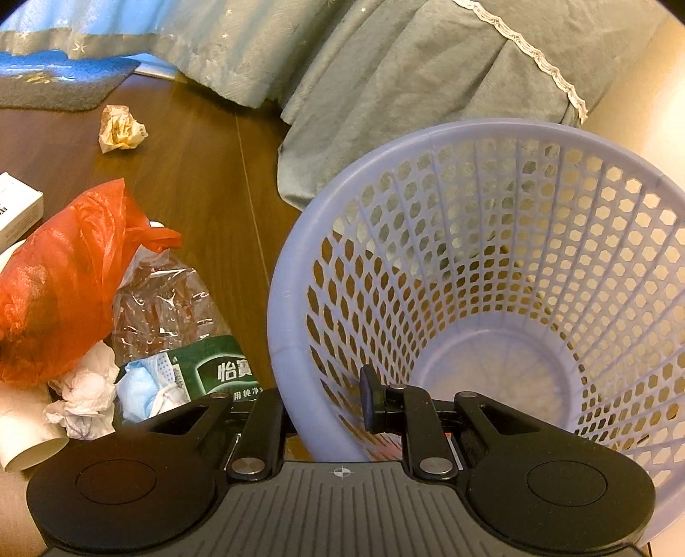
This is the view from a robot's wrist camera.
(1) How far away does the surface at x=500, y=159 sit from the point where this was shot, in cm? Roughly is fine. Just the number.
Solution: 17
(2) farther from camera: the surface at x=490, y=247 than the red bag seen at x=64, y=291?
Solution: yes
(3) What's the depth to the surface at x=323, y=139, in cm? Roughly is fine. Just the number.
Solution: 43
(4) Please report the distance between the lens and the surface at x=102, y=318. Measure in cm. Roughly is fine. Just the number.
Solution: 14
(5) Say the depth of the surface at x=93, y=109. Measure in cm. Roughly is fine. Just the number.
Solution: 33
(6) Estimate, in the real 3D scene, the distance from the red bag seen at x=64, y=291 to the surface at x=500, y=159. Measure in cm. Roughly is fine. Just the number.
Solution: 26
